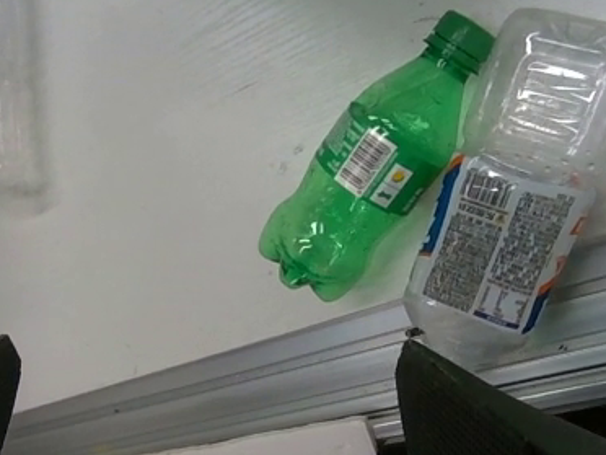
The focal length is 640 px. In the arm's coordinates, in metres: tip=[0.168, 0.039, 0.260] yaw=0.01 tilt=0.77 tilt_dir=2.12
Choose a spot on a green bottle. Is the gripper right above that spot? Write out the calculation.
Green bottle: at (388, 147)
Where the gripper would land: (398, 221)
Gap right in the picture ≈ -0.004 m
Gap up in the picture ≈ 0.038 m
Picture right, in the arm's axes = (cos(yaw), sin(yaw)) = (cos(0.01), sin(0.01)) = (1.000, 0.010)
Picture up, in the arm's axes = (-sin(yaw), cos(yaw)) = (-0.010, 1.000)
Move = gap right · picture right + gap up · picture up = -0.004 · (1.000, 0.010) + 0.038 · (-0.010, 1.000) = (-0.004, 0.038) m
Goal = tip + move = (0.168, 0.039) + (-0.004, 0.038) = (0.164, 0.077) m
Length of the move = √((-0.004)² + 0.038²) = 0.038 m
Lined up (within 0.02 m)? 0.038 ≥ 0.02, so no
